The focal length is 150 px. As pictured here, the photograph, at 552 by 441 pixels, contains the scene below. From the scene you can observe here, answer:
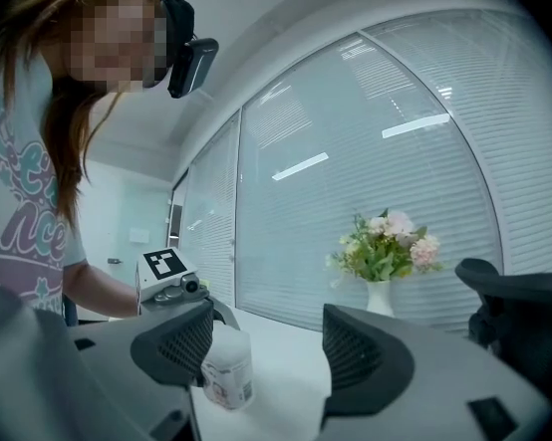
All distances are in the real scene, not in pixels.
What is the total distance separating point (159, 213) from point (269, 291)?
244.9cm

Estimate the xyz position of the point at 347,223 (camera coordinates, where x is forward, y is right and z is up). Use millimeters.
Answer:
(476, 236, -7)

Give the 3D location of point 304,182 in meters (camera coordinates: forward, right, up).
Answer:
(0.618, 0.118, 0.158)

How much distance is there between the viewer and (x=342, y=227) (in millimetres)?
485

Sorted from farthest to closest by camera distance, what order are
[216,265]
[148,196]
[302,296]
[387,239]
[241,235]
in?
1. [148,196]
2. [216,265]
3. [241,235]
4. [302,296]
5. [387,239]

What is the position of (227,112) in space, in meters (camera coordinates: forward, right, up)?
(1.333, -0.474, 1.113)

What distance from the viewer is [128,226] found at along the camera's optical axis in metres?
1.69

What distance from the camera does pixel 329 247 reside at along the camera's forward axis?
49.9cm

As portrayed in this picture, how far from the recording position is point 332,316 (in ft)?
0.23

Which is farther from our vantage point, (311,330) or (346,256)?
(311,330)

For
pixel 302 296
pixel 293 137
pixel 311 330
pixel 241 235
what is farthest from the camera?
pixel 241 235

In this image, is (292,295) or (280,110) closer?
(292,295)

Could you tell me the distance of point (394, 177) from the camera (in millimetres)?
403

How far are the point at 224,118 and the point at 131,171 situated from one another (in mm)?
1873

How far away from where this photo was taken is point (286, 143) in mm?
728

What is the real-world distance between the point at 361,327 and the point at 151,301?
235 millimetres

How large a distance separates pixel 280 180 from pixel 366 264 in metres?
0.53

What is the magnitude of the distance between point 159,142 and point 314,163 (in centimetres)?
302.1

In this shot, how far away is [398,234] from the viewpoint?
0.24 meters

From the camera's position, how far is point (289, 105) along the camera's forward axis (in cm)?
78.3

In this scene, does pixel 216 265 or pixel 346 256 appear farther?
pixel 216 265

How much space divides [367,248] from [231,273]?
713 millimetres

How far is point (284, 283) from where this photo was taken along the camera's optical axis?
1.907 ft
